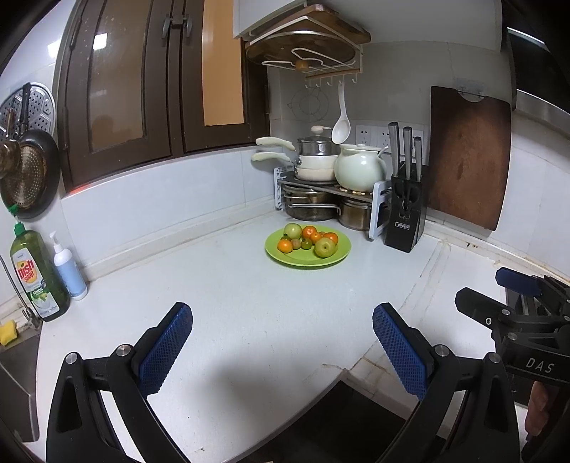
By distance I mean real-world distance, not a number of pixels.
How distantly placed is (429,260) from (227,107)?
2.678 ft

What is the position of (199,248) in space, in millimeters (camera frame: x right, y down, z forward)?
(-240, 20, 600)

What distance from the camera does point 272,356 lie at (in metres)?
0.294

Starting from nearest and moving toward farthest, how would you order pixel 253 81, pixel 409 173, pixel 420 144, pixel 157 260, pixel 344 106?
1. pixel 420 144
2. pixel 409 173
3. pixel 157 260
4. pixel 344 106
5. pixel 253 81

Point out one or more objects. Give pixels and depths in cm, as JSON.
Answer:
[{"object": "white counter", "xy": [231, 303], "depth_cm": 40.2}, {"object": "green plate", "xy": [281, 256], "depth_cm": 51.9}]

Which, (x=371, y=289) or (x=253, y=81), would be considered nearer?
(x=371, y=289)

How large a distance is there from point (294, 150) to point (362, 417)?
2.405 ft

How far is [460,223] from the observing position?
1.746 feet

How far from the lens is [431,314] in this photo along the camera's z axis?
33.0 cm

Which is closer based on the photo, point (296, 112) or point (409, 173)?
point (409, 173)

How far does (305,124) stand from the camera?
0.748 m

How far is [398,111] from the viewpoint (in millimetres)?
553

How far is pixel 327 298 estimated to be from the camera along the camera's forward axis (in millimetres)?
404

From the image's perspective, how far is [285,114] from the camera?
0.734 meters

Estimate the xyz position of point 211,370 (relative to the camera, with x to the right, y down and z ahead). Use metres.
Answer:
(-0.104, 0.187, 0.269)

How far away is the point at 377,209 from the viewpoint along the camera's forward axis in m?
0.547

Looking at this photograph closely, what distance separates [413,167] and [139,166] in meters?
0.752

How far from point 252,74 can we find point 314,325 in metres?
0.860
